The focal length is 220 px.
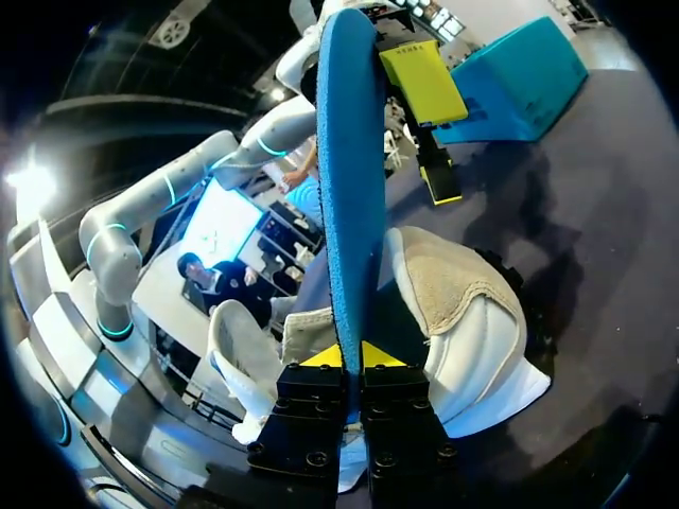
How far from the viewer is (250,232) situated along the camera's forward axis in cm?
194.4

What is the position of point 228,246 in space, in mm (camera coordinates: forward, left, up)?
(1982, 1260, 142)

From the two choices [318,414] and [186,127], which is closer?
[318,414]

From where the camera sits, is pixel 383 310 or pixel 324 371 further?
pixel 383 310

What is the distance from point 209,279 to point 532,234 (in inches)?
74.20

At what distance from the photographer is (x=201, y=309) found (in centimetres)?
257.3

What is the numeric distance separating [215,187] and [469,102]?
84.24 inches

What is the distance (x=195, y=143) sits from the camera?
4087 millimetres

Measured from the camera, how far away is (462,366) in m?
0.078

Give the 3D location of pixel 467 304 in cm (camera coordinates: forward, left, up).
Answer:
(7.9, -4.5, -1.7)

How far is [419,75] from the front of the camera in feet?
0.207

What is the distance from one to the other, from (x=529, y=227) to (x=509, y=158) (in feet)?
0.496

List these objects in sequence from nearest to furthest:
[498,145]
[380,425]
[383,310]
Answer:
1. [380,425]
2. [383,310]
3. [498,145]

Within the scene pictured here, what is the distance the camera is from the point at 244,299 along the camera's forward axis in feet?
5.540

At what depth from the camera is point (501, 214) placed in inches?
7.90

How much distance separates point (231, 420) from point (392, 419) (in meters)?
2.708

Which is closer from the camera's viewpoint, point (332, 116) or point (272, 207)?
point (332, 116)

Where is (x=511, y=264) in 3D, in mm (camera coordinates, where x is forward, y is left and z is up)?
(157, -134, -3)

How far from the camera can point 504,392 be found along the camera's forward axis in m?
0.083

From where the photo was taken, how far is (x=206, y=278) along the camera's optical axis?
1.487 metres

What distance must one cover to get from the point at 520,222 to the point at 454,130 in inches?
13.44

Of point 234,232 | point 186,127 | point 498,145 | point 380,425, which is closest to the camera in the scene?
point 380,425

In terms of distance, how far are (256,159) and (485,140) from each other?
48.1 centimetres
